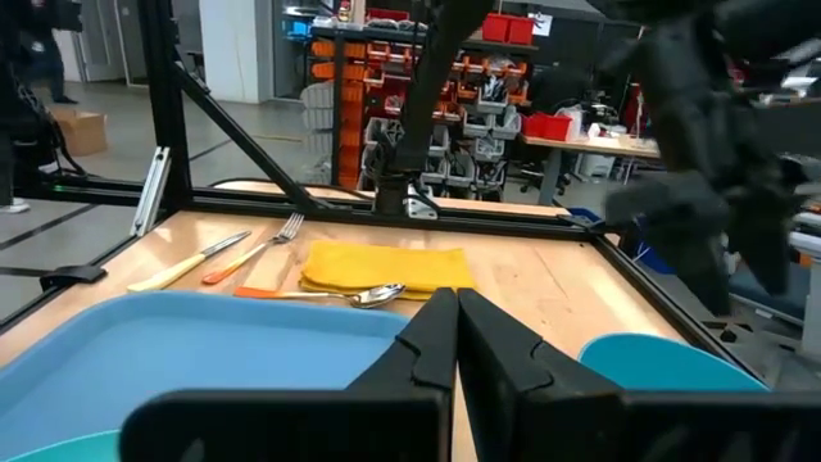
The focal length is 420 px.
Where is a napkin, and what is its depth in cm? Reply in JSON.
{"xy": [347, 268], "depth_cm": 55.7}
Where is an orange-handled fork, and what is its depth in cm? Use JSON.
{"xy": [286, 235], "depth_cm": 63.8}
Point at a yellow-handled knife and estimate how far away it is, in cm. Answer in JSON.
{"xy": [172, 273], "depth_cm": 49.9}
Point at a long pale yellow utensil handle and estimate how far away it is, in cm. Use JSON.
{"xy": [214, 276], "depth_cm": 51.1}
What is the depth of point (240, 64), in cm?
466.2
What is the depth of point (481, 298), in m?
0.096
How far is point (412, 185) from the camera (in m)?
0.771
